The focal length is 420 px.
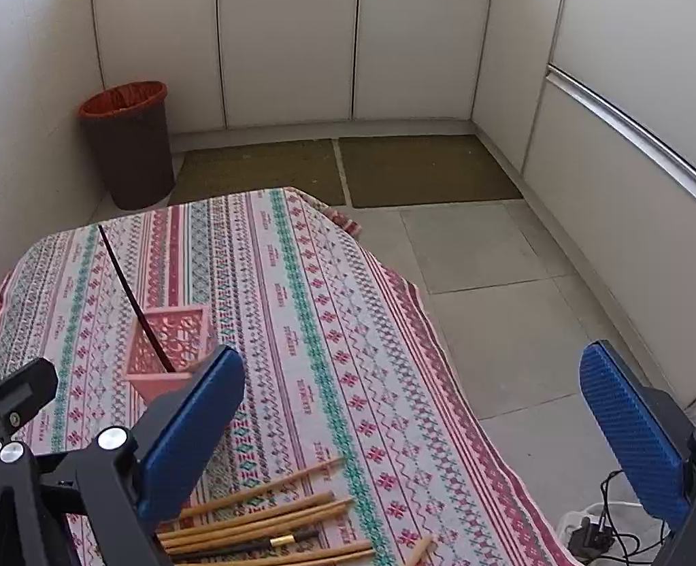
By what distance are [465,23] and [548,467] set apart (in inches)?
46.41

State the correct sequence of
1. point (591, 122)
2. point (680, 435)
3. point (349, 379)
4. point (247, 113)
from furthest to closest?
point (247, 113)
point (591, 122)
point (349, 379)
point (680, 435)

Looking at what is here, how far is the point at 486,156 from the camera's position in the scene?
1.25m

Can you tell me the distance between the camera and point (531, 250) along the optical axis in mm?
950

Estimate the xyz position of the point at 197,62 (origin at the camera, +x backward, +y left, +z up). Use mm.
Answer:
(-1056, 467, 622)

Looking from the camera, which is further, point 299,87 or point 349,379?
point 299,87

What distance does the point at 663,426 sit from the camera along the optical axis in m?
0.07

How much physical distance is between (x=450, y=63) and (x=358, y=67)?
0.29 meters

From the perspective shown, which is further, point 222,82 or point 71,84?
point 222,82

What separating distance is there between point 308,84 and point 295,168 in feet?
0.85

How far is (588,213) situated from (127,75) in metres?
1.31

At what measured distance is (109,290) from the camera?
0.50 metres

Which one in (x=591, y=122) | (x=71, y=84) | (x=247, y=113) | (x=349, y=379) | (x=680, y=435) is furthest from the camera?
(x=247, y=113)

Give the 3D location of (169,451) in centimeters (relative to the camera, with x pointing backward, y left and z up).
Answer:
(-7.7, 3.8, -3.6)

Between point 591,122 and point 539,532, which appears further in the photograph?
point 591,122

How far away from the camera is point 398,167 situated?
3.992 ft

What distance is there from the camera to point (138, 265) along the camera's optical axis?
53.5cm

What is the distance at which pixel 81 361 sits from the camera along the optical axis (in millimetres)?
425

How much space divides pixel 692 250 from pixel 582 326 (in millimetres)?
329

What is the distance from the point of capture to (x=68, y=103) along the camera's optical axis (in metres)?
0.85

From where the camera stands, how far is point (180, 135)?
1.23 meters

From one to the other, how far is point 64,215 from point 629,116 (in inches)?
50.42

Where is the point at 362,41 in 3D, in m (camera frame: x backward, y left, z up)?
(-1.071, -0.024, 0.695)
